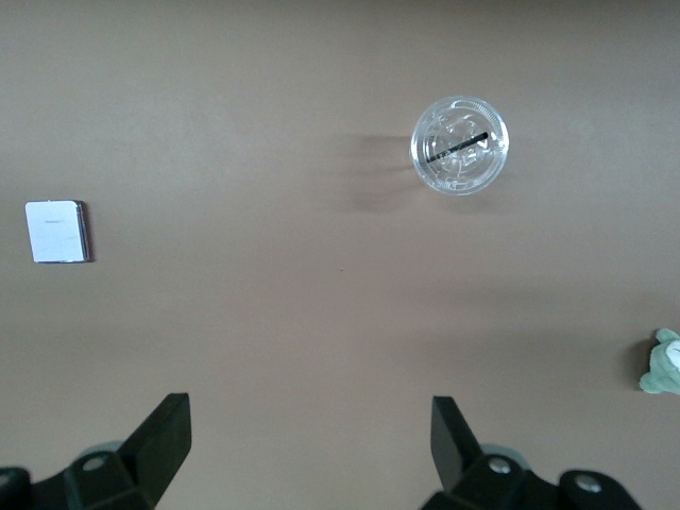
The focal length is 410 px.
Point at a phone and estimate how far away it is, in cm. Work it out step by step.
Position in the image: (58, 231)
Endpoints: (55, 201), (60, 263)
Span in the image = sqrt((60 - 55)**2 + (263 - 201)**2) = 62 px
True span ~ 8.6 cm
Distance = focal length * true span / span in the image = 410 * 8.6 / 62 = 56.9 cm
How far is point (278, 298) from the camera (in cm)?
58.7
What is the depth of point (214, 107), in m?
0.549
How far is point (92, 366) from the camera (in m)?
0.610
